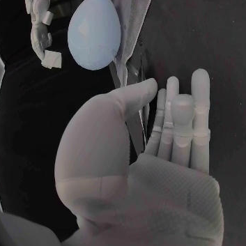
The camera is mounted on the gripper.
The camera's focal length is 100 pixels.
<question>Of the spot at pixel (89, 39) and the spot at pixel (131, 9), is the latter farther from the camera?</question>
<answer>no</answer>
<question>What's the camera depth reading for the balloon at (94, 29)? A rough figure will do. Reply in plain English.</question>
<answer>The depth of the balloon at (94, 29) is 7 in.</answer>
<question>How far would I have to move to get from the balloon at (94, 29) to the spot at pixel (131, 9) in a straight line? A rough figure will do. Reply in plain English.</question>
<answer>The vector from the balloon at (94, 29) to the spot at pixel (131, 9) has a length of 4 in.</answer>
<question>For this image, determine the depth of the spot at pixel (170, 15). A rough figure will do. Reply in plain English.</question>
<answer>The spot at pixel (170, 15) is at a depth of 4 in.</answer>
